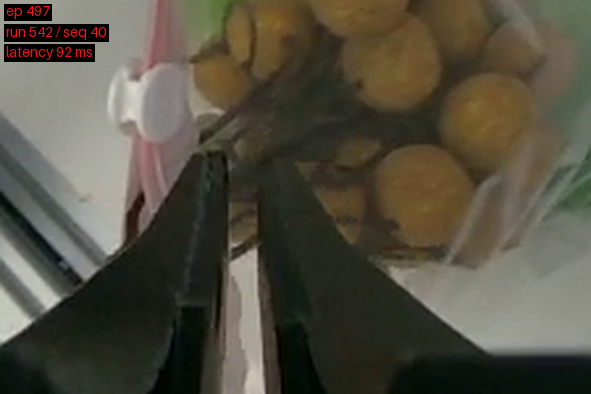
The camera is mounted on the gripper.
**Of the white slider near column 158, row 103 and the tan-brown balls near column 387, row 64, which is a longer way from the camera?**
Looks like the tan-brown balls.

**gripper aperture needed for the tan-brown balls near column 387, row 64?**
I'd estimate 2.2 cm.

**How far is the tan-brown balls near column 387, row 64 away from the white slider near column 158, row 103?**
roughly 6.8 cm

